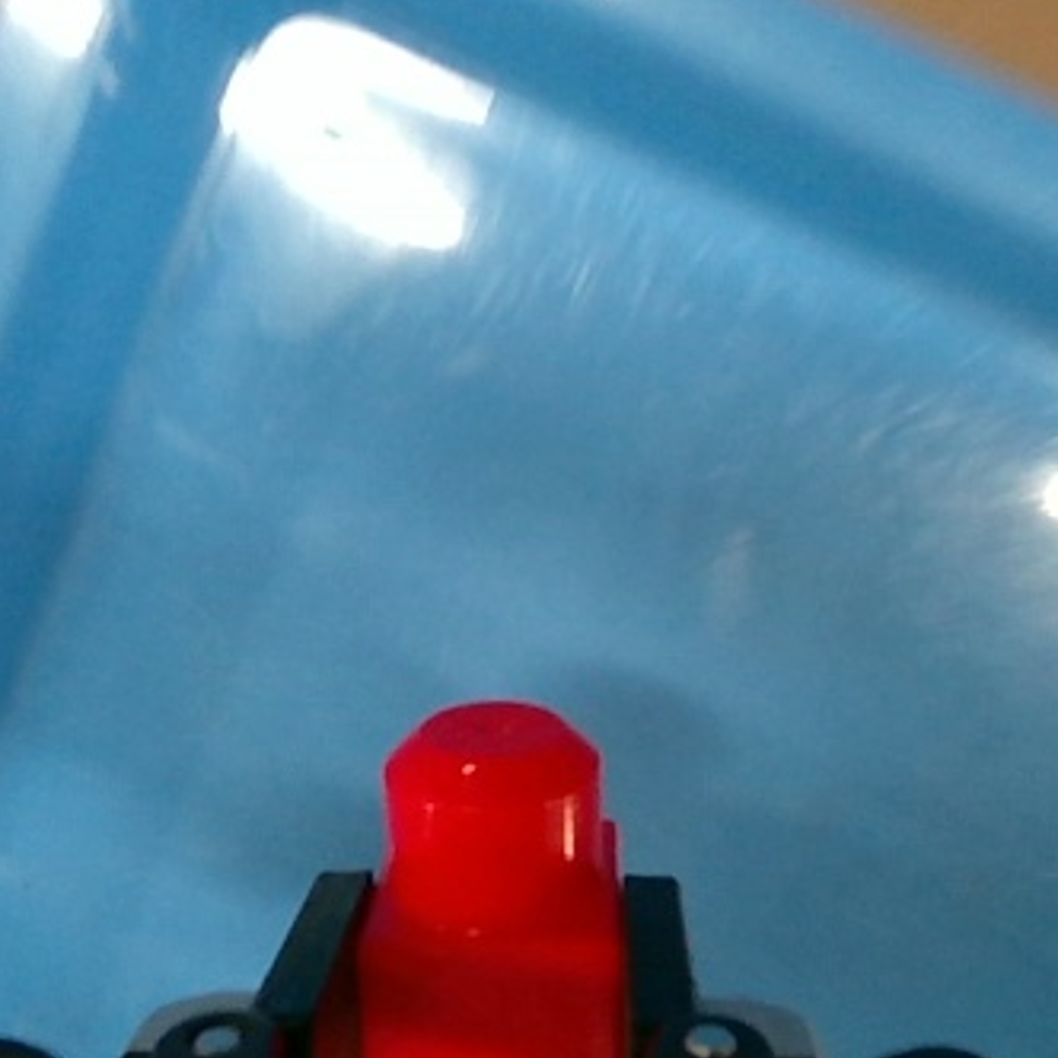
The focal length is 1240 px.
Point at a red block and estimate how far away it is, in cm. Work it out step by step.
Position in the image: (492, 938)
Edge pixels: (360, 960), (621, 953)
Size in the image = sqrt((621 - 360)**2 + (960 - 953)**2) = 261 px
Physical size ~ 2.9 cm
Depth = focal length * physical size / size in the image = 1240 * 2.9 / 261 = 13.8 cm
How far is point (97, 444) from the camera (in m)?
0.18
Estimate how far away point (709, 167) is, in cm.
17.8
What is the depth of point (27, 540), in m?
0.18
